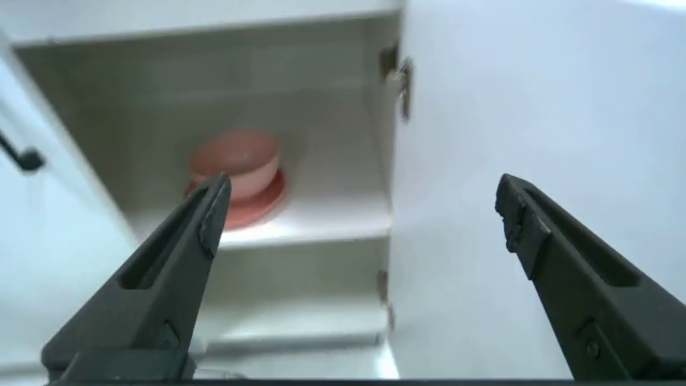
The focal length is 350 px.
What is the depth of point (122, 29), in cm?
30.0
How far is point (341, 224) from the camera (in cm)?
50.5
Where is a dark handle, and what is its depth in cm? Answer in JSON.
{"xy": [29, 161], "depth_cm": 36.8}
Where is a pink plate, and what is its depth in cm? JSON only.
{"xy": [249, 209], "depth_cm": 52.0}
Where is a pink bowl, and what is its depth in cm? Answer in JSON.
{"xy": [241, 153], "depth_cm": 58.8}
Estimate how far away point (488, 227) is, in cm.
23.1
